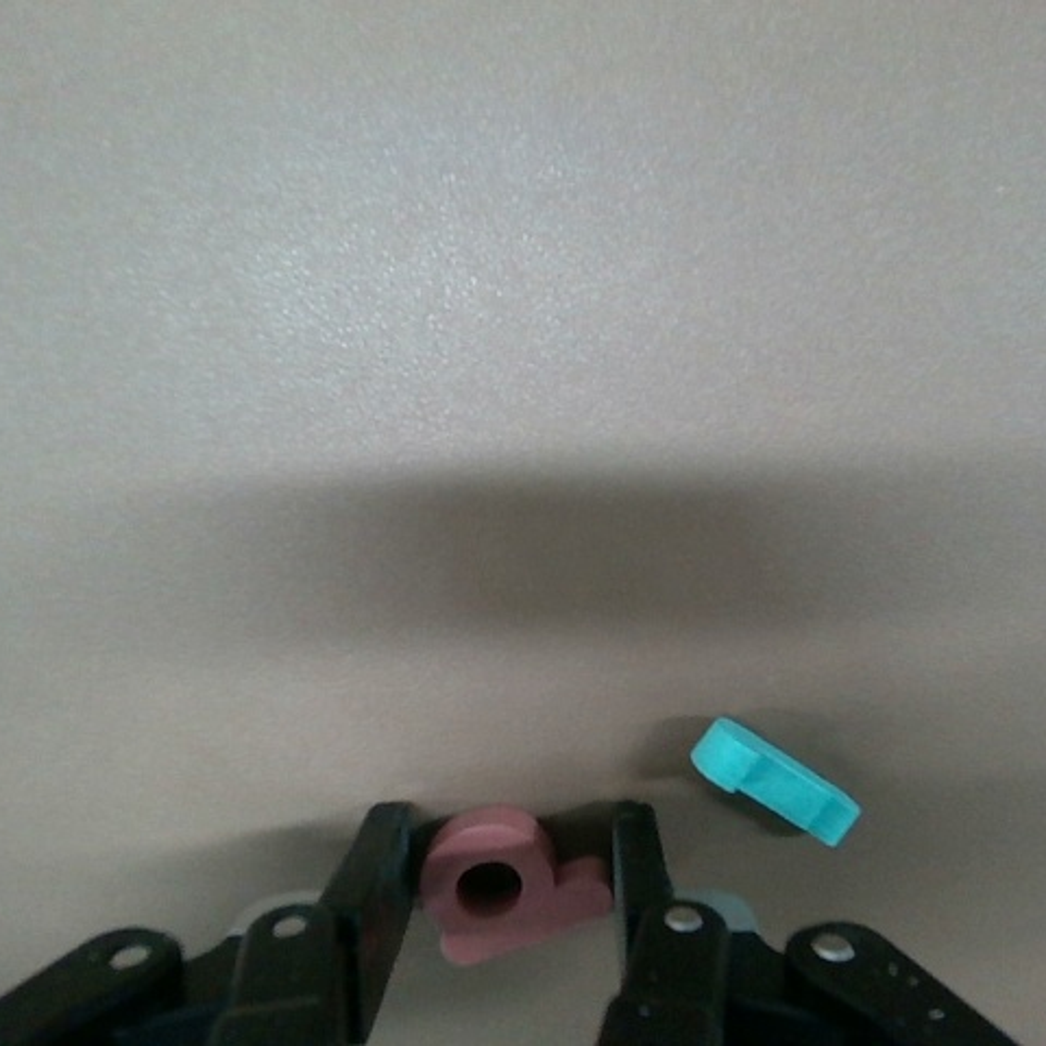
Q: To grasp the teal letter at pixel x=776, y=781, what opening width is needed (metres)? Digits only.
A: 0.010
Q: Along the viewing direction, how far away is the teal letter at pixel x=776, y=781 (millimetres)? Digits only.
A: 148
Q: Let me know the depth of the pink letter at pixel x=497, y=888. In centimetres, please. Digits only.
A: 15.6
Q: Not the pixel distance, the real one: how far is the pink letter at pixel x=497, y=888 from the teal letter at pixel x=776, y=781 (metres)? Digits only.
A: 0.055
